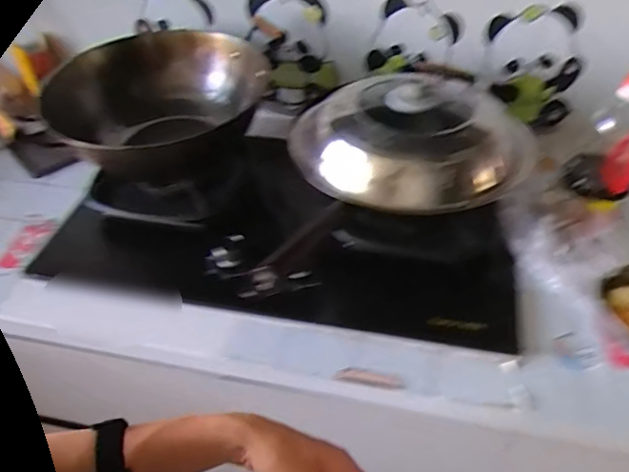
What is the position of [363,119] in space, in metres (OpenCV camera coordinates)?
(0.066, -0.157, 0.716)

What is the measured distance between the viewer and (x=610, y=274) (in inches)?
28.56

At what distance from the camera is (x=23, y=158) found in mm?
1133

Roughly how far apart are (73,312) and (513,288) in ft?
2.08

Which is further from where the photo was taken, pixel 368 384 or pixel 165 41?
pixel 165 41

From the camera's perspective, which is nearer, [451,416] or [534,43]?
[451,416]

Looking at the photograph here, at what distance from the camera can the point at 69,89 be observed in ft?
3.23

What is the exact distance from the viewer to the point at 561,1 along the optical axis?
0.88 metres

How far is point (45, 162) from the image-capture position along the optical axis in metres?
1.12

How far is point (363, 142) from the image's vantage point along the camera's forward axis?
2.245ft

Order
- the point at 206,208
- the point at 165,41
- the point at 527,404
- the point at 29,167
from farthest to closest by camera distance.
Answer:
the point at 29,167
the point at 165,41
the point at 206,208
the point at 527,404

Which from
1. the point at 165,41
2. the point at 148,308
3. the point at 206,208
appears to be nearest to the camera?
the point at 148,308

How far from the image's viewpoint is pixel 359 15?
1.05 metres

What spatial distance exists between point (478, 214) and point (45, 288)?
0.65m

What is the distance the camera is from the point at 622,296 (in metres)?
0.71

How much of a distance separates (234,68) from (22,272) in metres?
0.51

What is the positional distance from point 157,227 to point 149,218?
21mm

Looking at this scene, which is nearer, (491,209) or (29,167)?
(491,209)

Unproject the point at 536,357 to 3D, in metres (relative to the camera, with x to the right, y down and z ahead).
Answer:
(0.290, 0.159, 0.697)

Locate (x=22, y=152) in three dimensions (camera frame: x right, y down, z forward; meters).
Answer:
(-0.617, -0.176, 1.127)

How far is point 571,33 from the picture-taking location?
886 millimetres

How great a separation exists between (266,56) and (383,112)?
0.41 meters

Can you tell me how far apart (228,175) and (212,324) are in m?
0.27
